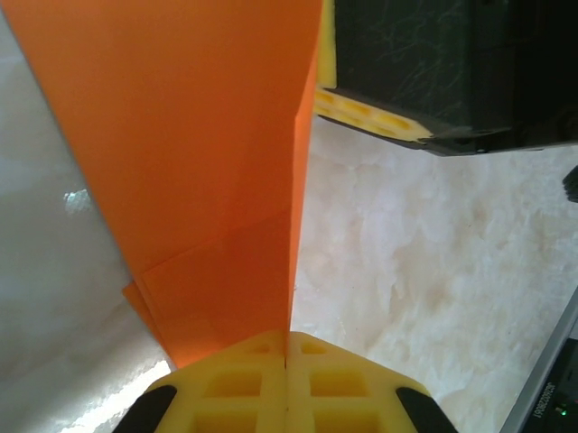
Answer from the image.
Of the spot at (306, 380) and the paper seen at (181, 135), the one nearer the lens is the spot at (306, 380).
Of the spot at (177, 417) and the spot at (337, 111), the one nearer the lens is the spot at (177, 417).
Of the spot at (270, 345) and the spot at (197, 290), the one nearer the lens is the spot at (270, 345).
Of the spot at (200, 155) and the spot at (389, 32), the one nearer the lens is the spot at (389, 32).
